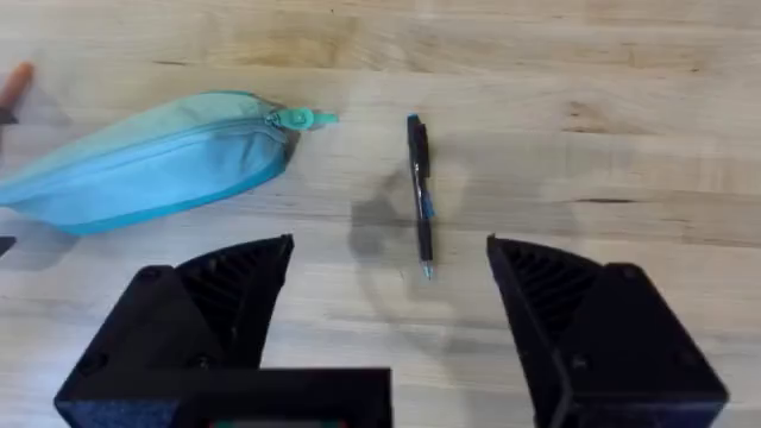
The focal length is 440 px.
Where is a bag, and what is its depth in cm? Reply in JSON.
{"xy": [156, 161], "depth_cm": 31.4}
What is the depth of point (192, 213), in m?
0.406
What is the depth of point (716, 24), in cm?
36.6
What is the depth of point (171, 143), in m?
0.308
